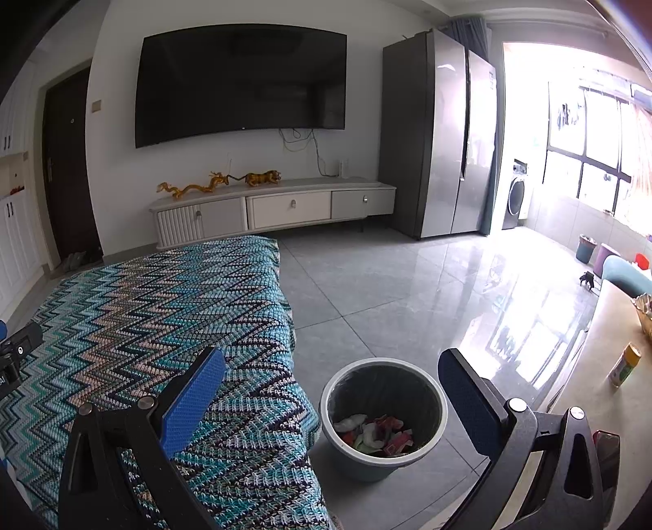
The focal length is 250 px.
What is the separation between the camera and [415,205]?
5.861 feet

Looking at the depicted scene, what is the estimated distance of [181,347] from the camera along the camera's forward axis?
9.97 inches

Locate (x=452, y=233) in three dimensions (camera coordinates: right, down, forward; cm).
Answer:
(110.5, -39.7, 208.3)

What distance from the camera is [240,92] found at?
1271mm

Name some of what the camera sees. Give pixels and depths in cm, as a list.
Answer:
- bin (442, 411): 38.9 cm

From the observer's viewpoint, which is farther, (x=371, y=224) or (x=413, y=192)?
(x=371, y=224)

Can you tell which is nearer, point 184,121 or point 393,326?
point 393,326

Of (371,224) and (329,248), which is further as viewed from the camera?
(371,224)

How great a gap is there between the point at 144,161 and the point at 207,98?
594mm

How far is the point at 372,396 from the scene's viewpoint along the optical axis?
536mm

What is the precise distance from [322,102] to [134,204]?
154.8cm

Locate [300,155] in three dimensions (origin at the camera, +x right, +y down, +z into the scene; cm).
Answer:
(-23.6, -91.6, 173.6)

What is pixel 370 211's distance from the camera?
1899 millimetres

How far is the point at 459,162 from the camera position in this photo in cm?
164.7

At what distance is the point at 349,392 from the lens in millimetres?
510

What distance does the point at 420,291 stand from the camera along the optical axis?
124.6 centimetres

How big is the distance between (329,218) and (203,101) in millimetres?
1250

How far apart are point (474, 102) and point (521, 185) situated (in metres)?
1.41
